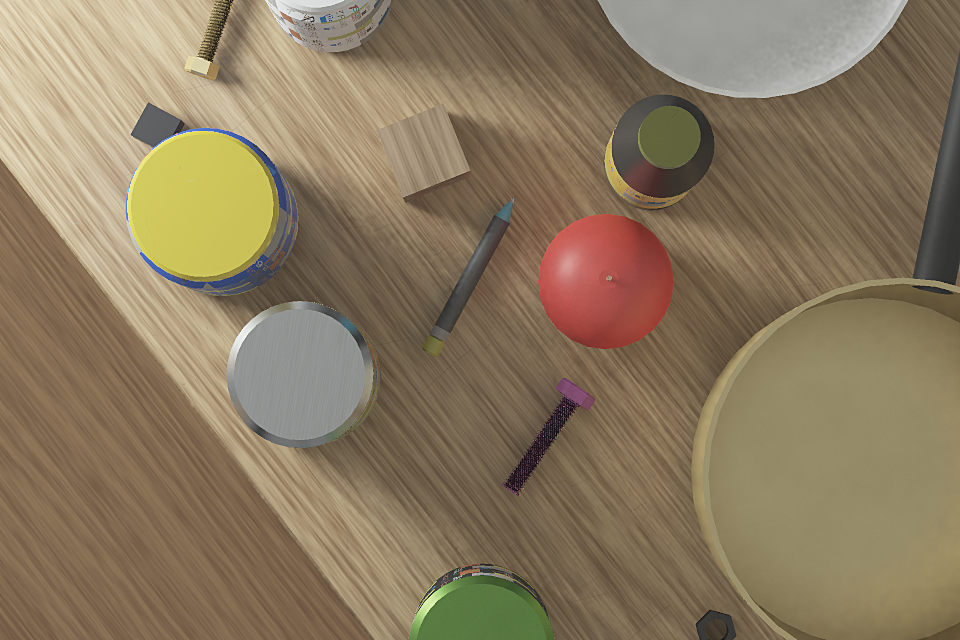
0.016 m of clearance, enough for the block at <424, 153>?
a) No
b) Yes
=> a
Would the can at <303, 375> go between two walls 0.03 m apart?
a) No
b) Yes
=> a
